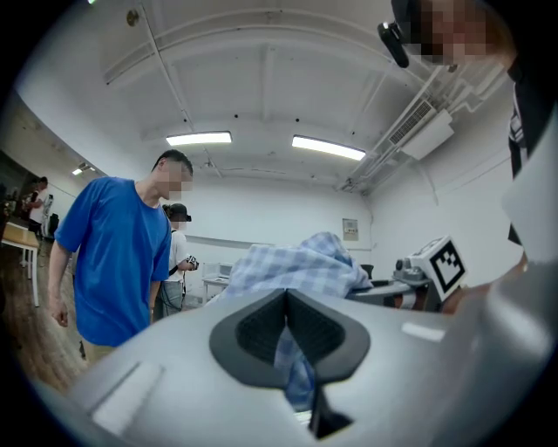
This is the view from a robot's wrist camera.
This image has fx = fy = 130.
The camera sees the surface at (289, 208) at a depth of 2981 mm.
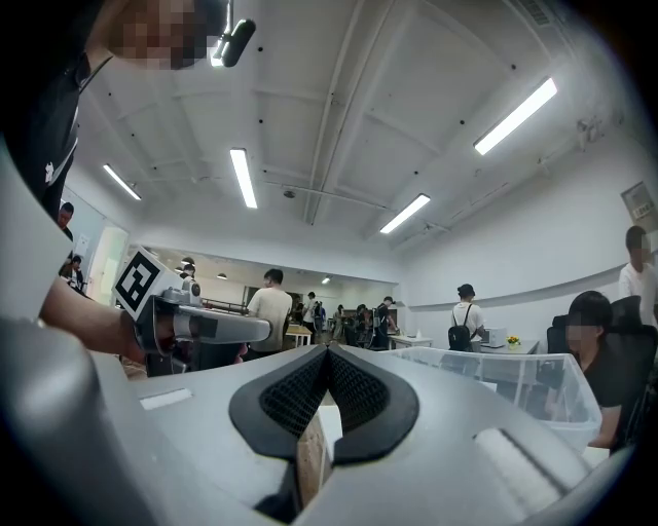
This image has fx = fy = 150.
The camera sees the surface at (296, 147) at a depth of 2073 mm.
